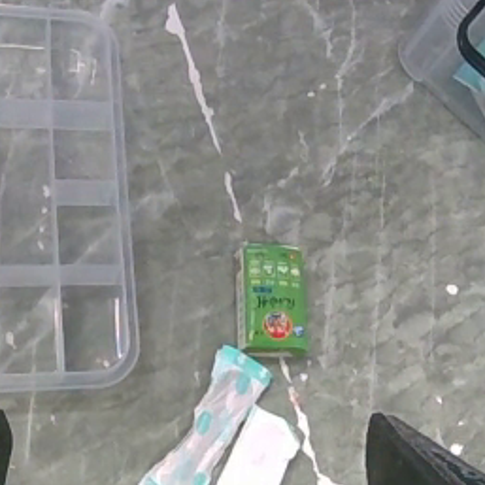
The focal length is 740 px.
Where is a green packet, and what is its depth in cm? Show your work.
Location: (274, 314)
Edges: (270, 243), (274, 354)
Size in pixels = √((274 − 270)² + (354 − 243)²) = 111 px
Actual size ≈ 6.0 cm
Depth = focal length × actual size ÷ size in pixels = 740 × 6.0 ÷ 111 = 40.0 cm
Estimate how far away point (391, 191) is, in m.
0.444
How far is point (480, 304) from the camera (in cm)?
43.9
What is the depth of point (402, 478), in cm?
11.9
